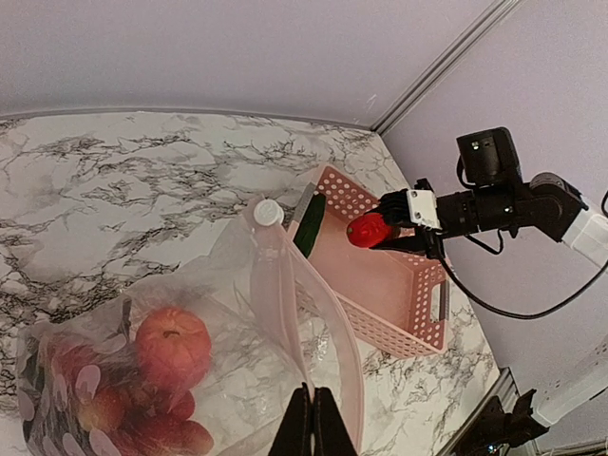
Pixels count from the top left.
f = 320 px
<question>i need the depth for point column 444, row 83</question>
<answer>0.700 meters.</answer>
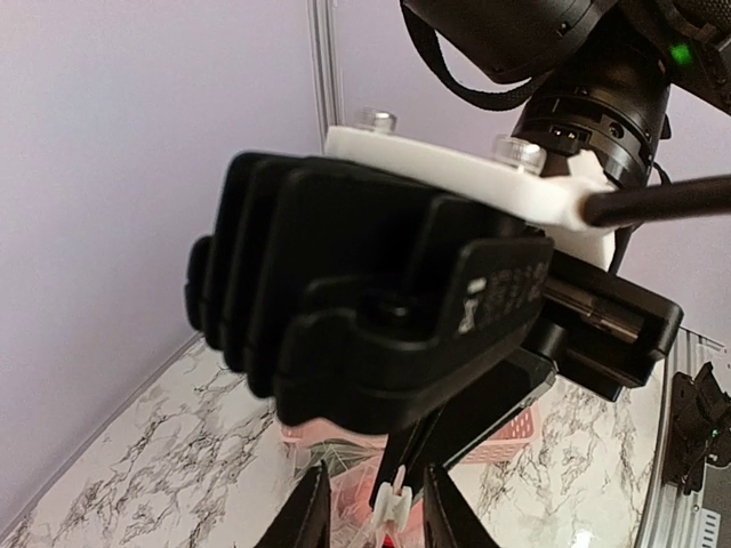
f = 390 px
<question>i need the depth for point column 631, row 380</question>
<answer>0.093 meters.</answer>
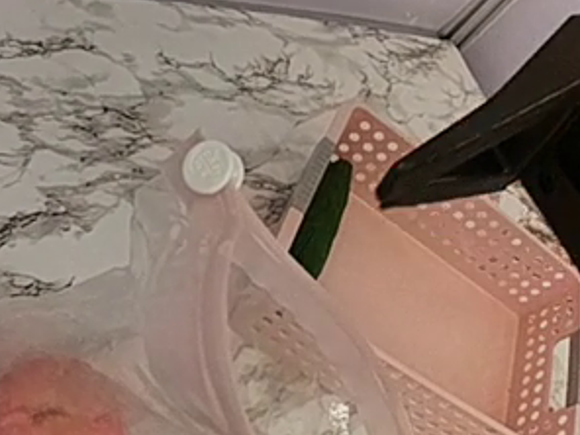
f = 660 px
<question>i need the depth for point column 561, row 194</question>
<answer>0.202 meters.</answer>
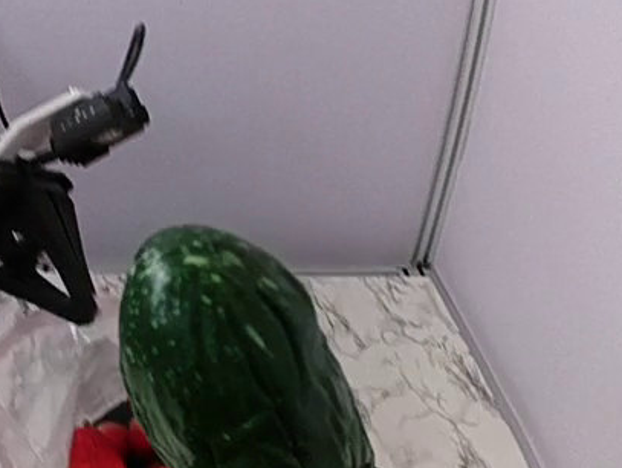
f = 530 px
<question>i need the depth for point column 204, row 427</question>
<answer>0.067 meters.</answer>
